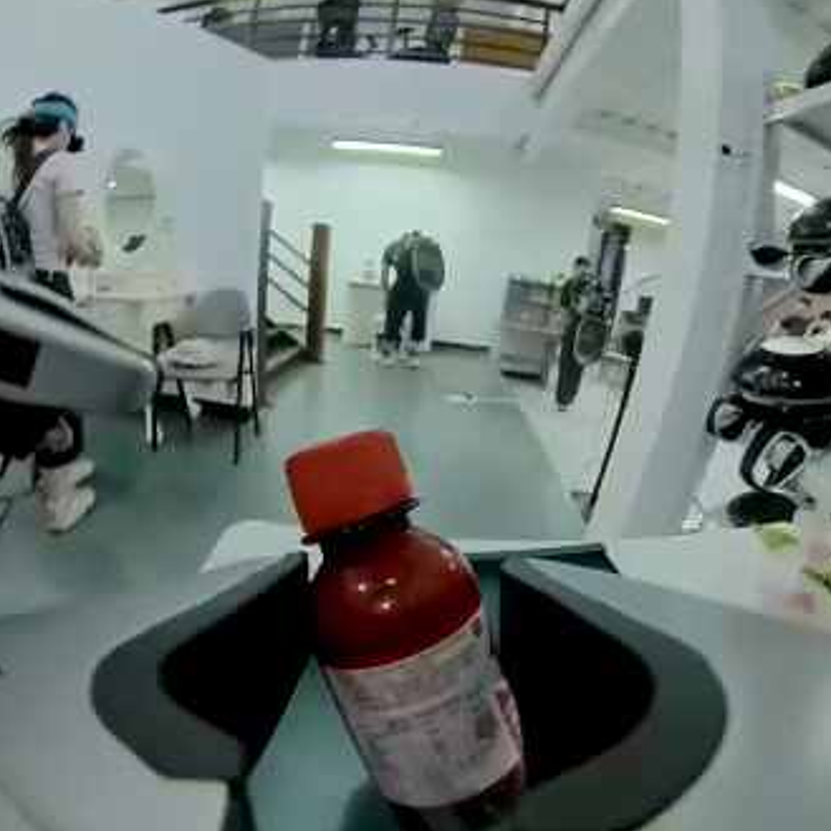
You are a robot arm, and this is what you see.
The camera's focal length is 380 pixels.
Would you mind estimating how wide the red cap is?
a: 28 mm
b: 59 mm
a
Camera distance of the red cap?
a: 37 mm
b: 132 mm
c: 86 mm
d: 57 mm
c
